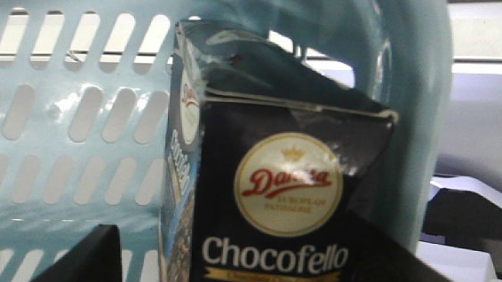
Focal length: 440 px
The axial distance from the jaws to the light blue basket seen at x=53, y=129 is 13 centimetres.
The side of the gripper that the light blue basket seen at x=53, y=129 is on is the left.
